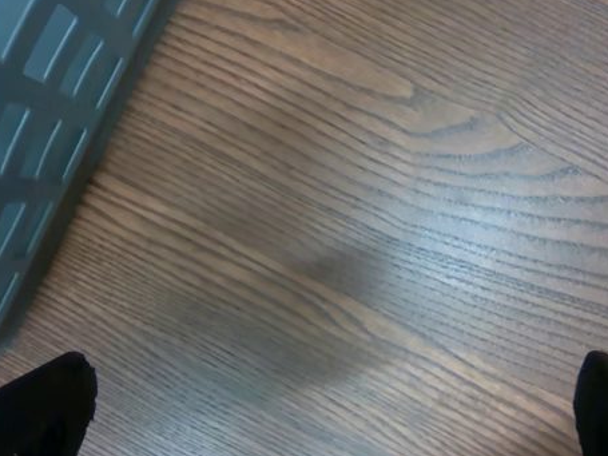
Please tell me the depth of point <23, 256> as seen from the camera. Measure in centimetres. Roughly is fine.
about 20 centimetres

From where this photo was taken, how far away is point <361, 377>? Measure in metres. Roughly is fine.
about 0.24 metres

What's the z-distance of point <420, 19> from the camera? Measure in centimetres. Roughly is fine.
about 24 centimetres

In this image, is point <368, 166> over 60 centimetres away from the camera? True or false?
false

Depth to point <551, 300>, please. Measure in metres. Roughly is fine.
about 0.23 metres

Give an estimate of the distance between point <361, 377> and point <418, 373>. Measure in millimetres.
about 32 millimetres

